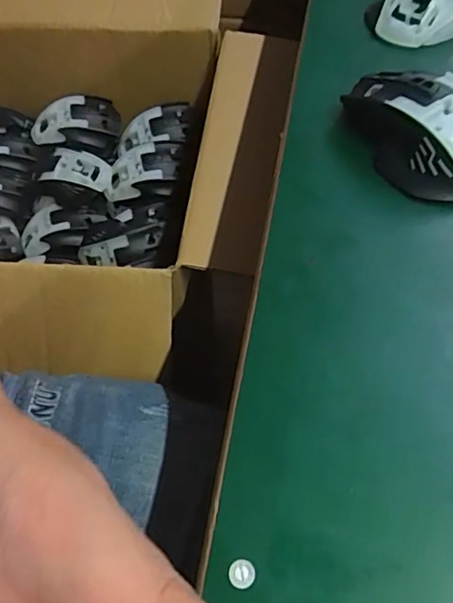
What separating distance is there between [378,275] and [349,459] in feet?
0.332

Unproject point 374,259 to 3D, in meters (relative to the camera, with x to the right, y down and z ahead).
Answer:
(0.080, -0.023, 0.295)

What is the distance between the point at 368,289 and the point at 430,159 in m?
0.088

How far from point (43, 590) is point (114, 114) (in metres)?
0.702

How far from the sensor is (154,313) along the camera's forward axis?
18.37 inches

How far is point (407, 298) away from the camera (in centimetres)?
28.1

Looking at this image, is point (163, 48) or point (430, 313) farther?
point (163, 48)

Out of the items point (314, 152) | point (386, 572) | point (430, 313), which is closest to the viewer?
point (386, 572)

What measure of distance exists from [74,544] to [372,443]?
160 mm

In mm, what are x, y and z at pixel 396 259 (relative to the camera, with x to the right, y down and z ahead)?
(92, -23, 296)

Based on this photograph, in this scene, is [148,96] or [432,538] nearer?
[432,538]

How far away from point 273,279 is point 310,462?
100 millimetres

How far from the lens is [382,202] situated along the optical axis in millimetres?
320

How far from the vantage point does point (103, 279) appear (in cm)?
45.8

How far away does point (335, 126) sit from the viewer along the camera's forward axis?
1.178 feet

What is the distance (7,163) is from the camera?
2.311 ft

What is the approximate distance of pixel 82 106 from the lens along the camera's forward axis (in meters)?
0.706

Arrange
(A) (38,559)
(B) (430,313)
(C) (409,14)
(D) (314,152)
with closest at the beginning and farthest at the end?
(A) (38,559)
(B) (430,313)
(D) (314,152)
(C) (409,14)

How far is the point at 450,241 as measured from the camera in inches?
11.85

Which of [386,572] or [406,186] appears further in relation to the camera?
[406,186]

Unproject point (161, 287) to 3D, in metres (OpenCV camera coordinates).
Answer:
(-0.056, -0.012, 0.459)

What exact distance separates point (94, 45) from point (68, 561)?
2.268 feet

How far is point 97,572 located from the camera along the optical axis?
0.369 ft
